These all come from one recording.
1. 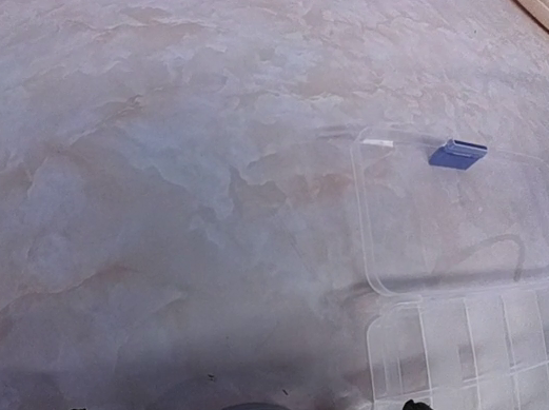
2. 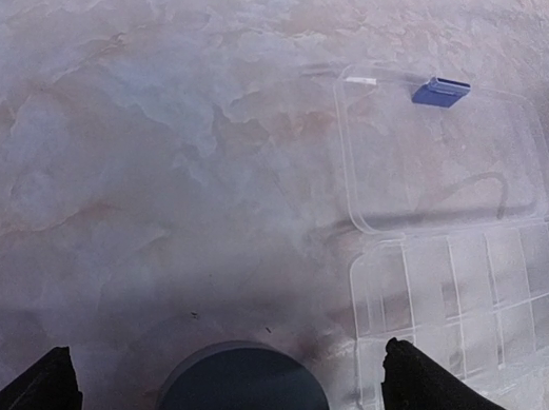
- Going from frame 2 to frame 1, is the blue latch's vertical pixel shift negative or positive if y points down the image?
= positive
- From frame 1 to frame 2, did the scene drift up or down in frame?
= up
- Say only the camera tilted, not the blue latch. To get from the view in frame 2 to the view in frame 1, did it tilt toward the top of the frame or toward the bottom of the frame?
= toward the top of the frame
